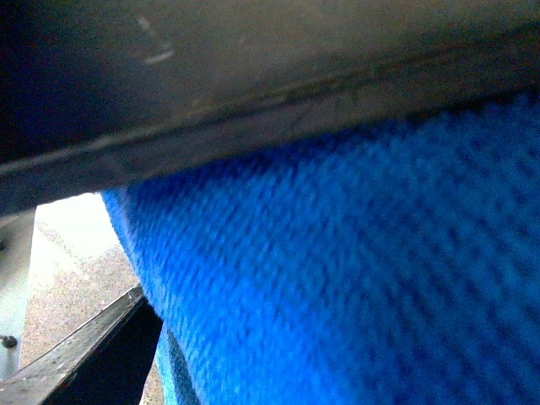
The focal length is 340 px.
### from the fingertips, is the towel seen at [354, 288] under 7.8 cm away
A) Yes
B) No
A

